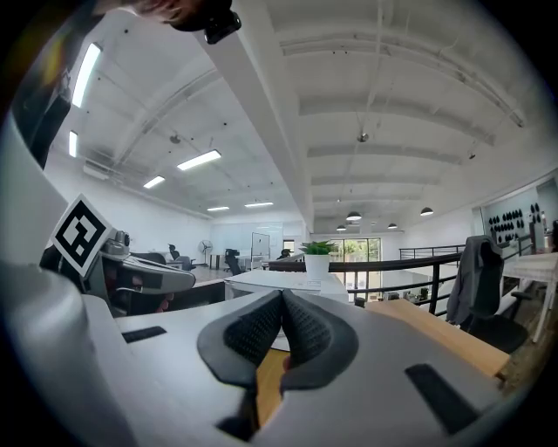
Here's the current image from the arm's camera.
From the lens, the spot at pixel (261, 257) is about five hundred forty-eight centimetres away.
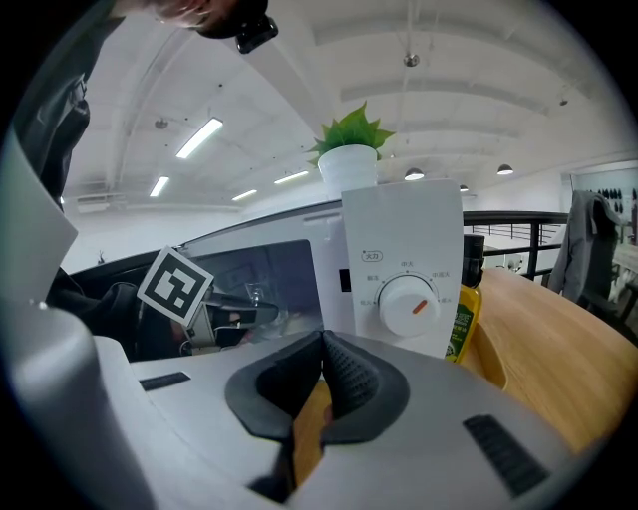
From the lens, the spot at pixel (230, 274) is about thirty-eight centimetres away.
